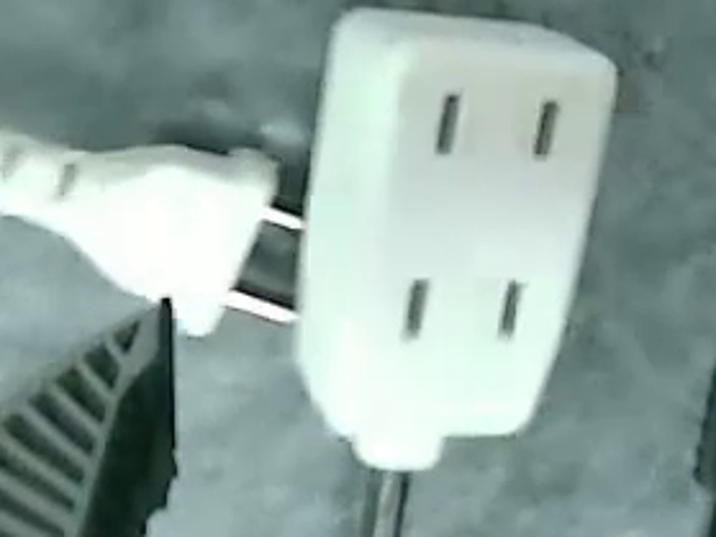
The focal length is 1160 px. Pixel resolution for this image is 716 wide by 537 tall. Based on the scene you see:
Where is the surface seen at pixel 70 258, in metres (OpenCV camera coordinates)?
(-0.033, -0.001, 0.134)

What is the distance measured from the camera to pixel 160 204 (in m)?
0.124

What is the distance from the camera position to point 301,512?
0.526ft

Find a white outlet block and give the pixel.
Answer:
[452,217]

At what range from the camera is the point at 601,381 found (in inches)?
5.91

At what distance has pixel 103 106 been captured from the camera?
12.4cm

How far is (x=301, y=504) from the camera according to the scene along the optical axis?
0.159 meters

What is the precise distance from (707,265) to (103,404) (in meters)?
0.074

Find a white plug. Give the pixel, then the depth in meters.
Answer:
(144, 211), 0.125 meters

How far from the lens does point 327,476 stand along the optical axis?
0.157 meters

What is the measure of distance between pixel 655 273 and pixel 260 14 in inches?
2.26

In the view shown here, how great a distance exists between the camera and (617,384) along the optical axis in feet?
0.494

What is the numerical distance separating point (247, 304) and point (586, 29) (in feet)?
0.162

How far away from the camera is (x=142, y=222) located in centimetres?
12.5

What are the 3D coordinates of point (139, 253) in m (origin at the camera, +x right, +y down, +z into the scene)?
(-0.024, -0.002, 0.127)
